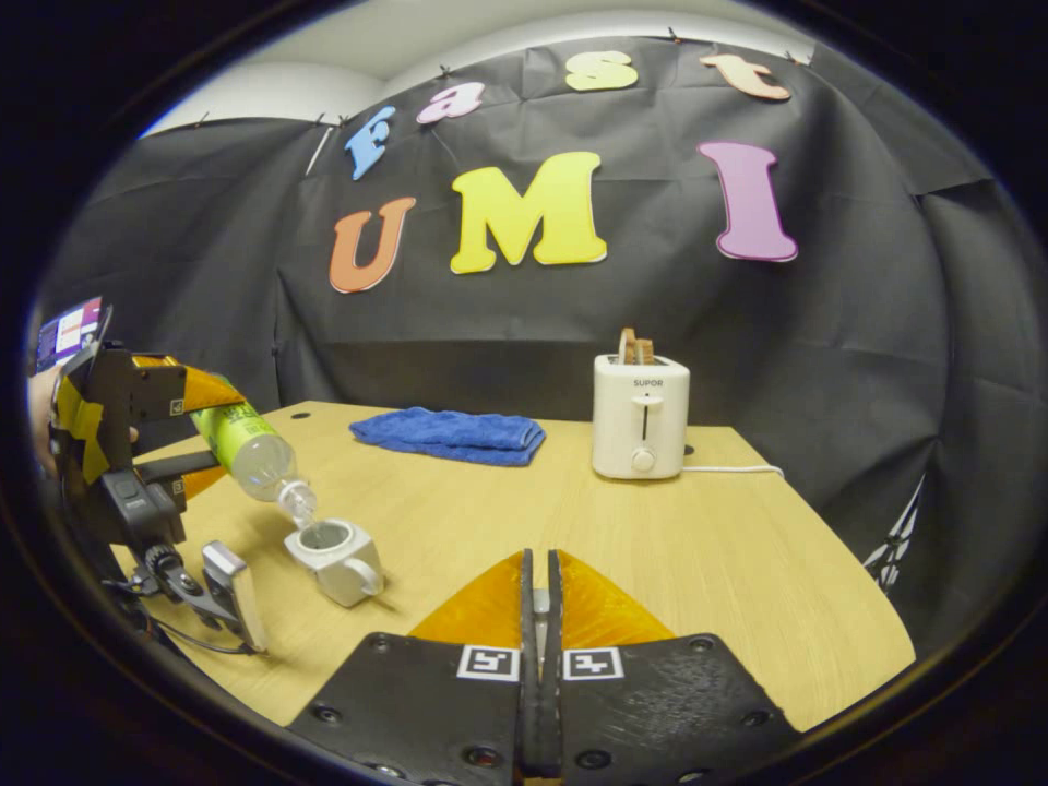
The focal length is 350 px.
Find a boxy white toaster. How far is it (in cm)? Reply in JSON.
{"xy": [638, 391], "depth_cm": 39.9}
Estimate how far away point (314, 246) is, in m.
0.806
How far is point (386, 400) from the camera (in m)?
0.824
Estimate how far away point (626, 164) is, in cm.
51.5
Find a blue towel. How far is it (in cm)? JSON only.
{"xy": [497, 440], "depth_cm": 52.6}
